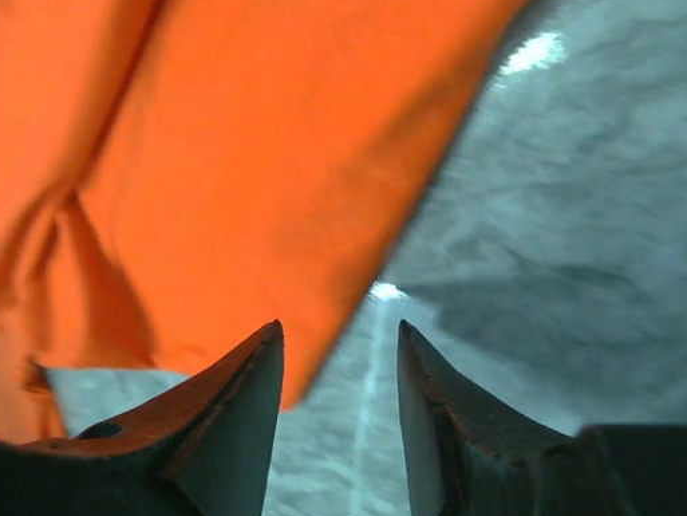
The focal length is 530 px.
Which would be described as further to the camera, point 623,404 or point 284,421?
point 284,421

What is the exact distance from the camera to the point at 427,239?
0.148 meters

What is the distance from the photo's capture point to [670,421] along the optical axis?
0.409 feet

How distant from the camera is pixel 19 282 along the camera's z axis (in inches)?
11.24

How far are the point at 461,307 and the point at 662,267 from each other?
52 millimetres

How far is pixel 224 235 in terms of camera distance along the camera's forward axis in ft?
0.612

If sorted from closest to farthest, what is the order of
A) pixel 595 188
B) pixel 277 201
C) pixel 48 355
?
pixel 595 188, pixel 277 201, pixel 48 355

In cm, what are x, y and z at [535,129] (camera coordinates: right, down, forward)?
(4.5, -3.0, 12.3)

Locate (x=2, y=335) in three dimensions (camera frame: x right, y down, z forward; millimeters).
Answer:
(-211, 48, 327)

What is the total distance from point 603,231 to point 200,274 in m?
0.141

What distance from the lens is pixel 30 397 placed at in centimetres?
34.4

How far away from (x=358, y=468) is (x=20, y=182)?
7.41 inches

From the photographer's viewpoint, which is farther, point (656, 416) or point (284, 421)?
point (284, 421)

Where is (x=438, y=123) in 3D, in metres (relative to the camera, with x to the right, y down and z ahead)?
(0.023, -0.033, 0.129)

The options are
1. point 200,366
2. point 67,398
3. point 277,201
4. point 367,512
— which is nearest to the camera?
point 277,201

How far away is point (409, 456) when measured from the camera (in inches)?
4.58

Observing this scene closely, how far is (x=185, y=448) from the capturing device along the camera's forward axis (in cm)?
7.0

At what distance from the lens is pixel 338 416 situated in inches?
7.51

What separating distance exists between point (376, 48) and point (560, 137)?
47 mm

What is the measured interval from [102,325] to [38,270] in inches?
2.67

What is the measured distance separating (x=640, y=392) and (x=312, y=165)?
4.07 inches

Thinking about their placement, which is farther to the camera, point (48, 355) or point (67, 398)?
point (67, 398)

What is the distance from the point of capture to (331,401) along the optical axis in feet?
0.625
